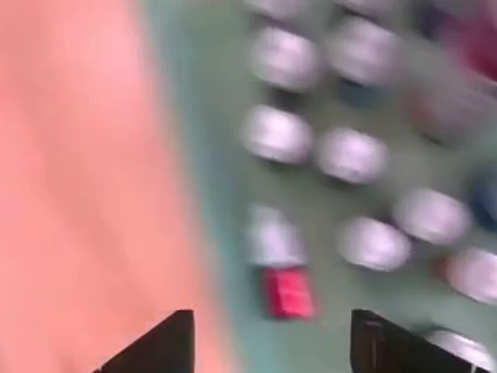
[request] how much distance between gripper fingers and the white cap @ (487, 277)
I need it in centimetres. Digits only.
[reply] 11.1
